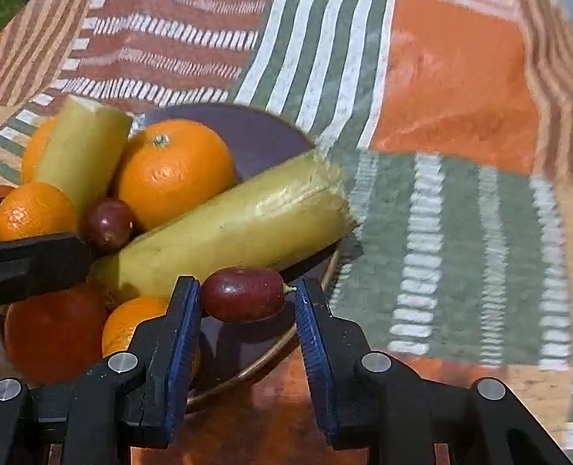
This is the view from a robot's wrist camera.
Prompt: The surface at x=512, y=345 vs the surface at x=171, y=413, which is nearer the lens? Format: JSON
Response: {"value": "surface at x=171, y=413"}

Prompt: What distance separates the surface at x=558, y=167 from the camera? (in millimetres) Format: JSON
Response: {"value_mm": 203}

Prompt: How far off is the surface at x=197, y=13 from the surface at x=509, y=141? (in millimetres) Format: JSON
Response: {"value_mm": 273}

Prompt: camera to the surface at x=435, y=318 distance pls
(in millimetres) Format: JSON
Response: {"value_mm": 153}

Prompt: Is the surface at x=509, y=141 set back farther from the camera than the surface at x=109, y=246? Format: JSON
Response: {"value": true}

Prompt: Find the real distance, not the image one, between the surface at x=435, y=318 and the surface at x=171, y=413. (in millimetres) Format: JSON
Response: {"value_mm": 120}

